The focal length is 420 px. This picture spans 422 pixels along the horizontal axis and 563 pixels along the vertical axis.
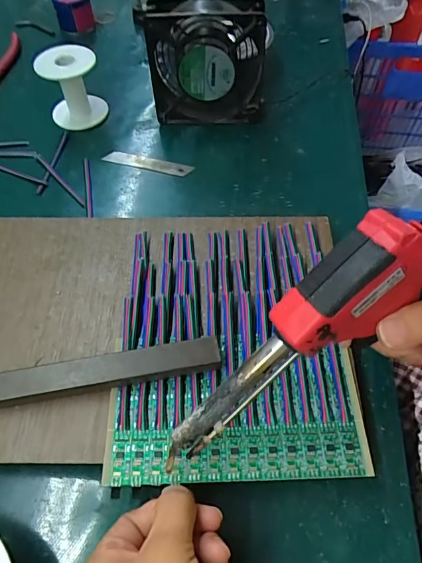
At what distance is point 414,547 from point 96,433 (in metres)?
0.212

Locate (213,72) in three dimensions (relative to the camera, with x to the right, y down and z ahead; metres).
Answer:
(0.003, -0.220, 0.443)

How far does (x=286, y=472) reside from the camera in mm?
257

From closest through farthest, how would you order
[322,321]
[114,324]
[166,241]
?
[322,321] < [114,324] < [166,241]

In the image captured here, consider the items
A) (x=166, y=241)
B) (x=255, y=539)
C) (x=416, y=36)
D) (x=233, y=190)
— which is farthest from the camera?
(x=416, y=36)

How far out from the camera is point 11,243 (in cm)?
35.8

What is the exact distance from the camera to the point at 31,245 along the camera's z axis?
0.357m

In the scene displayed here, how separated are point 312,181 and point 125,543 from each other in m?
0.368

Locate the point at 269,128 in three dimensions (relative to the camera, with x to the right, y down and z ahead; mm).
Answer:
(67, -178, 487)

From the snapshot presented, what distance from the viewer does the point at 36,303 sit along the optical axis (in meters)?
0.326

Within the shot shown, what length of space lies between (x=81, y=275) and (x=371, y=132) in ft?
4.264

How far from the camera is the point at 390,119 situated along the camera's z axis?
1.327 metres

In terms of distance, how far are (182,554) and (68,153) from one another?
413 mm

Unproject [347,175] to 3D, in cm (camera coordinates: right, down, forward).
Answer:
(14.8, -11.5, 45.4)

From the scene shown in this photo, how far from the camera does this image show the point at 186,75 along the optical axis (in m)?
0.447

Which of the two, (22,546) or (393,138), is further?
(393,138)

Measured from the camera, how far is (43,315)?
32.0 centimetres

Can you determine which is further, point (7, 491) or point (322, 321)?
point (7, 491)

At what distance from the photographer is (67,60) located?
0.459 m

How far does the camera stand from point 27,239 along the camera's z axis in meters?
0.361

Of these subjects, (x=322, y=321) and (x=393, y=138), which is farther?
(x=393, y=138)

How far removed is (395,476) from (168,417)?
15.7 cm

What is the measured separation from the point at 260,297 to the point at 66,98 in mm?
351
